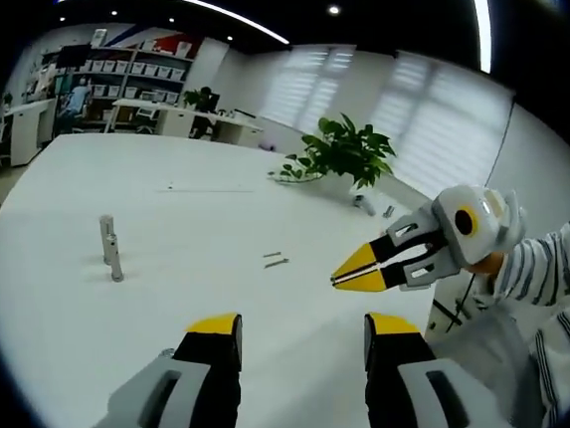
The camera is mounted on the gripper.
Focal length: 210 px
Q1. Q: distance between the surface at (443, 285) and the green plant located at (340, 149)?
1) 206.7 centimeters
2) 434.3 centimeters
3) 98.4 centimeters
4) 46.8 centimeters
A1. 1

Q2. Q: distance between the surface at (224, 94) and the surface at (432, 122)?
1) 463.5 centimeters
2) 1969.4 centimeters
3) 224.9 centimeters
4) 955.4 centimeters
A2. 1

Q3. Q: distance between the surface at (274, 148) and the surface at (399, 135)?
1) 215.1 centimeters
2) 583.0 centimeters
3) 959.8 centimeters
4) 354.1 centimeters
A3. 1

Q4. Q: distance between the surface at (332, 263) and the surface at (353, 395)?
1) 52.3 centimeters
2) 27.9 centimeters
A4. 2

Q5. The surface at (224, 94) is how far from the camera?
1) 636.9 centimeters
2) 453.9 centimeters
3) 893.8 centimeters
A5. 2

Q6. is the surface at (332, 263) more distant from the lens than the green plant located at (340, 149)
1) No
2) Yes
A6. 1

